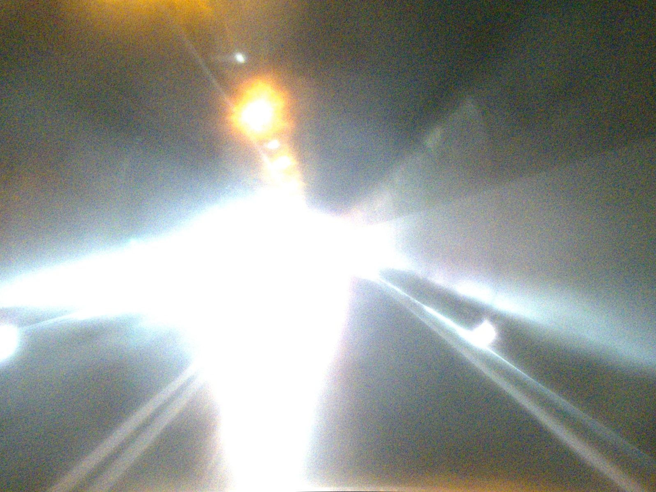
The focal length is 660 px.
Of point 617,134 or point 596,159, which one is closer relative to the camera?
point 617,134

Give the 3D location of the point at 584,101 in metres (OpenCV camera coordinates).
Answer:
(3.65, -1.96, 9.29)

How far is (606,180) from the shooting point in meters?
8.95

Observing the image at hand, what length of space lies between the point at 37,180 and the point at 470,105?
9.97m

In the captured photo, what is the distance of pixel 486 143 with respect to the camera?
47.8 ft

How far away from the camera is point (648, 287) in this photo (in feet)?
25.2

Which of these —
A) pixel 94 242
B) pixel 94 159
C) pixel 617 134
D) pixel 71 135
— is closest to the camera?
pixel 617 134

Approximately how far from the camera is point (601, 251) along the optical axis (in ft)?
29.4

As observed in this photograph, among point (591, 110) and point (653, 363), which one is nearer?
point (653, 363)

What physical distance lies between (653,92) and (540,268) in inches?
178

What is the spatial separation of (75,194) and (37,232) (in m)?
2.41

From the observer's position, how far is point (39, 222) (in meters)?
15.3

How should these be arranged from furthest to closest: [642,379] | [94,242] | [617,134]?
[94,242], [617,134], [642,379]

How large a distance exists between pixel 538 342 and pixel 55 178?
40.1 feet

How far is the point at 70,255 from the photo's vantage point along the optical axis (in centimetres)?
1715

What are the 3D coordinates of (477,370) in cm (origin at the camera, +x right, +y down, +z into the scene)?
(189, 151, 835)

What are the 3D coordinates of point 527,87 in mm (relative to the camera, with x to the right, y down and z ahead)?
(3461, -2633, 11390)

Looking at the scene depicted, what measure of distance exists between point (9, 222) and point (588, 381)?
11.9 meters

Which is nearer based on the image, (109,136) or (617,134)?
(617,134)

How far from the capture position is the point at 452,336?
10721 millimetres

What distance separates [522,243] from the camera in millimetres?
12490

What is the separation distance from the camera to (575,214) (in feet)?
32.9

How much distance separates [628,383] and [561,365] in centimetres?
82
